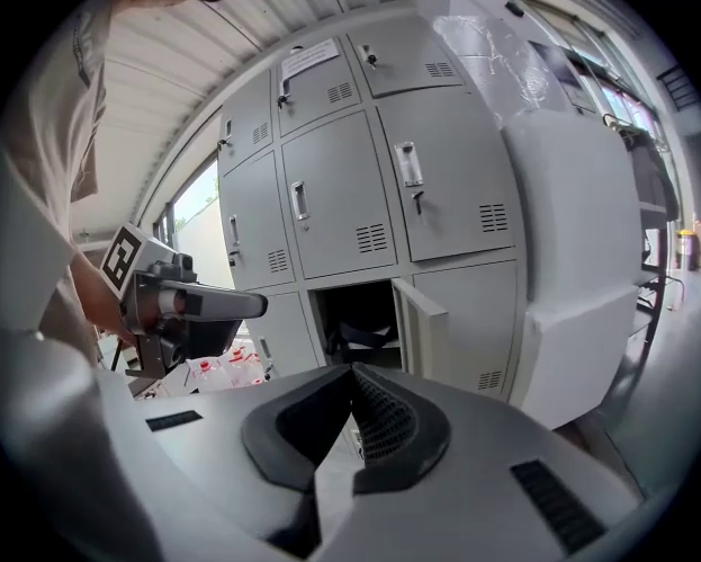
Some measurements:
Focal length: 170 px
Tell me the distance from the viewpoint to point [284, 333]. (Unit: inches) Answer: 21.4 in.
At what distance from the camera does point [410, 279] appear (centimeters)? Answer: 39.1 cm.
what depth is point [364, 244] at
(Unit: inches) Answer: 16.1 in.
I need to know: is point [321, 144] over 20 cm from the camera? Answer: Yep.
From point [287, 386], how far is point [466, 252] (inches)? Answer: 15.9 in.
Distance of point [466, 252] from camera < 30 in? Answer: Yep.
